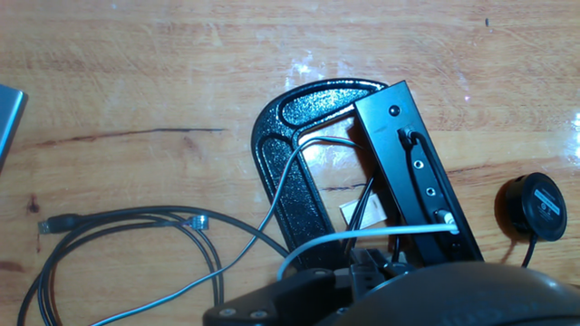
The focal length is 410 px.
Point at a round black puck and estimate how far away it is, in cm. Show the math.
Location: (535, 199)
Opposite edges: (528, 175), (544, 239)
Apparent span = sqrt((544 - 528)^2 + (239 - 175)^2) = 66 px
Physical span: about 5.5 cm
Distance = focal length * physical span / apparent span = 410 * 5.5 / 66 = 34.2 cm
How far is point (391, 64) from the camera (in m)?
0.39
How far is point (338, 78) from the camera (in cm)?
38.4
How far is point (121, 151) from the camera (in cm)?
39.6
